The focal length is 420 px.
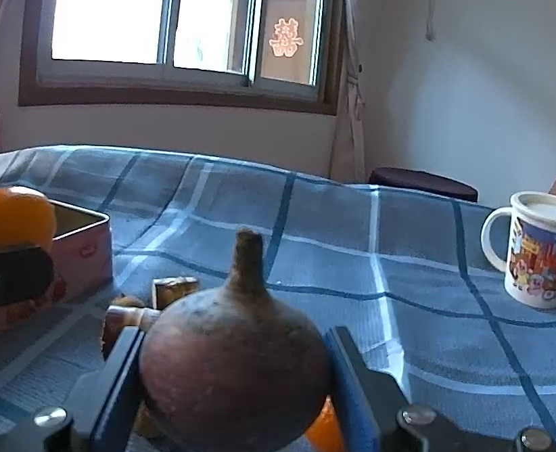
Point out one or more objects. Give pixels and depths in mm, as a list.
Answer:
- stemmed beetroot (235, 380): 86 mm

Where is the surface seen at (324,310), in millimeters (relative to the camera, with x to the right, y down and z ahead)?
(35, 63, 306)

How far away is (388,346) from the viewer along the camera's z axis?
25.7 centimetres

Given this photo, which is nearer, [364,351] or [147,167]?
[364,351]

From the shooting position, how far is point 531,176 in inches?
82.01

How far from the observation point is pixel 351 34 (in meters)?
2.29

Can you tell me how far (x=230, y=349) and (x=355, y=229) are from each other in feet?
1.24

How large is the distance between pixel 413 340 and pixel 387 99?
257.8 centimetres

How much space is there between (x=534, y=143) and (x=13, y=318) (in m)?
2.53

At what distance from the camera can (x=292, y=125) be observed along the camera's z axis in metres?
2.21

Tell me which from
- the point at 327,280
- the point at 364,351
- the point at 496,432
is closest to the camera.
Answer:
the point at 496,432

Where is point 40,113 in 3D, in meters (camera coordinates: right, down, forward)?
(-0.747, -0.366, 1.130)

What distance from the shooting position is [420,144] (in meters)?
2.52

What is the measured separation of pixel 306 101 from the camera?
7.414 ft

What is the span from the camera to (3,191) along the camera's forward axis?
0.12 metres

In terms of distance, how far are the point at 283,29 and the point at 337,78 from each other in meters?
0.47

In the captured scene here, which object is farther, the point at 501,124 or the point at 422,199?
the point at 501,124

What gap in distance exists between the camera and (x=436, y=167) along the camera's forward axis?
2.47 meters
